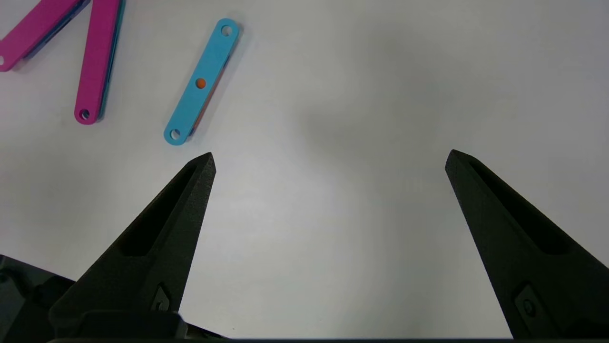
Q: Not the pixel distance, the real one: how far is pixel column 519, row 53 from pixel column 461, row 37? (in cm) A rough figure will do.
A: 5 cm
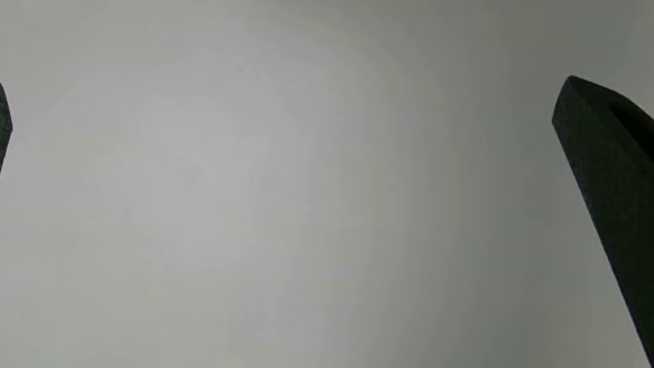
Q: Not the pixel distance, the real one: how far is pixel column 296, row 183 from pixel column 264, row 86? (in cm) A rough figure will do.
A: 4 cm
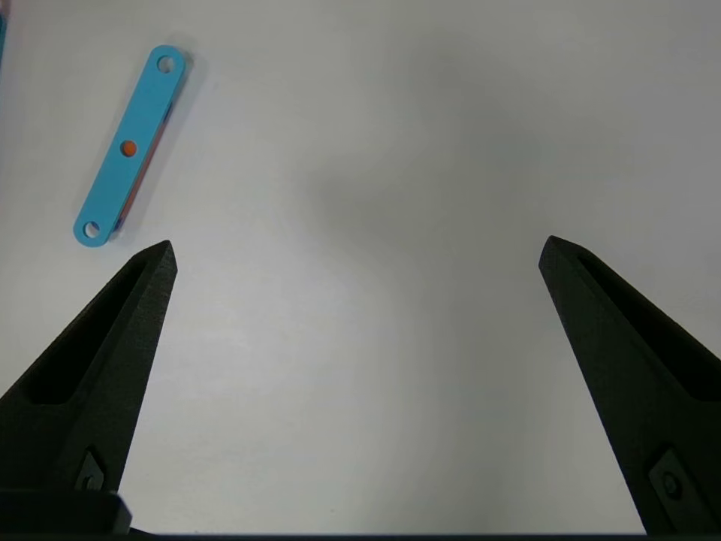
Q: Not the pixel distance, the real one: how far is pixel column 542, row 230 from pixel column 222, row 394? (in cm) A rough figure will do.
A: 21 cm
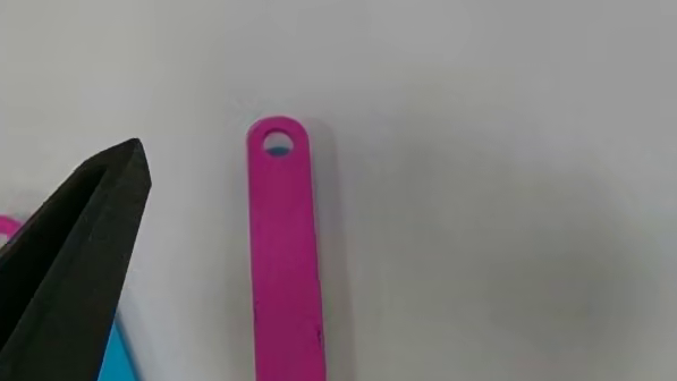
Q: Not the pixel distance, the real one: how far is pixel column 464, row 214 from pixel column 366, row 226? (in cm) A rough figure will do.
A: 3 cm
